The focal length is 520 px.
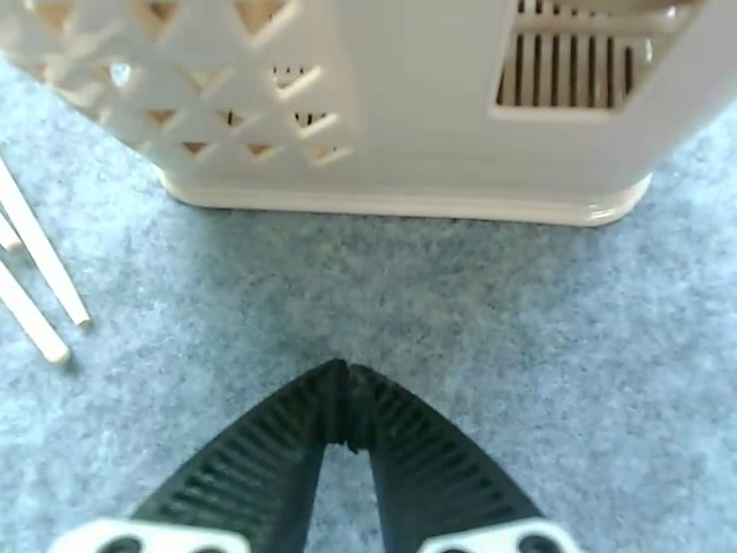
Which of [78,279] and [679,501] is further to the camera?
[78,279]

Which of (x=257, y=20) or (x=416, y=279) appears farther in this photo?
(x=416, y=279)

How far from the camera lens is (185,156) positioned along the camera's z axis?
12.8 centimetres

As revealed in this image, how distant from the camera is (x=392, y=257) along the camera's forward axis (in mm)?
148

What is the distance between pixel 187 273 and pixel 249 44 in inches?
3.50

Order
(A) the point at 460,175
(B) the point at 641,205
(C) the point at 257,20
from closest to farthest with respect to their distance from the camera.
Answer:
(C) the point at 257,20
(A) the point at 460,175
(B) the point at 641,205

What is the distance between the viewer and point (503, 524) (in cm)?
7.9

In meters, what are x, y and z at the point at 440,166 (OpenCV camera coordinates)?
(0.013, -0.026, 0.120)

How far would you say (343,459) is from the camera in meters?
0.137

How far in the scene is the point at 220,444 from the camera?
0.095 meters

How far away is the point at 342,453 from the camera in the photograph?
0.451ft

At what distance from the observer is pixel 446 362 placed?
0.141 meters

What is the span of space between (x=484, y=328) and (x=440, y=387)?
2.0 cm

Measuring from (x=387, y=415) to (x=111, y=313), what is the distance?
0.094 meters

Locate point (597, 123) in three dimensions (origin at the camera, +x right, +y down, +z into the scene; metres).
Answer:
(0.039, -0.027, 0.093)

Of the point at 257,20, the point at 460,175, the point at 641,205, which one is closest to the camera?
the point at 257,20

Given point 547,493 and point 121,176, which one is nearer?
point 547,493

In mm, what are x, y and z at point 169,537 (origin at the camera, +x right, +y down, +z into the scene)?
(-29, 36, 71)

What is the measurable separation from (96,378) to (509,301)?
0.119 meters

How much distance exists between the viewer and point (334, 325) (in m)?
0.146

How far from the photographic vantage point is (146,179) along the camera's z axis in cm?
16.0

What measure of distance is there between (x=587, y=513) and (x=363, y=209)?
0.098 metres

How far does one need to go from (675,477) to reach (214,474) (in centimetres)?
11.2
